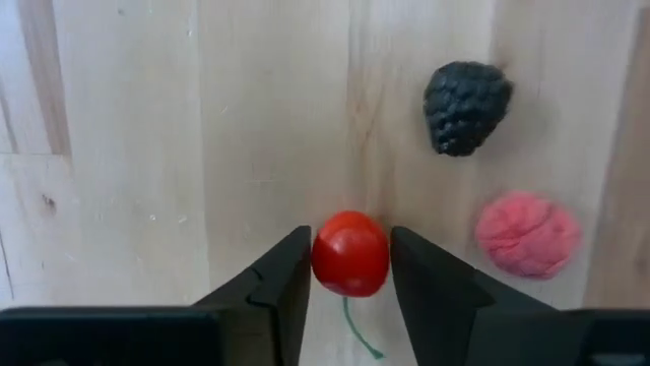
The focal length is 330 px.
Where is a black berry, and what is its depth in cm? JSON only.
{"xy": [466, 106], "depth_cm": 8.9}
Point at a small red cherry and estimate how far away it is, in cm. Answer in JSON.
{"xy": [350, 255], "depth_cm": 9.5}
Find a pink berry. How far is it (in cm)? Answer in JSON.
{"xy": [527, 234], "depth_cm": 9.2}
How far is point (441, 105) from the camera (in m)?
0.09
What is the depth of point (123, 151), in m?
0.11
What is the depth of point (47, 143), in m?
0.11
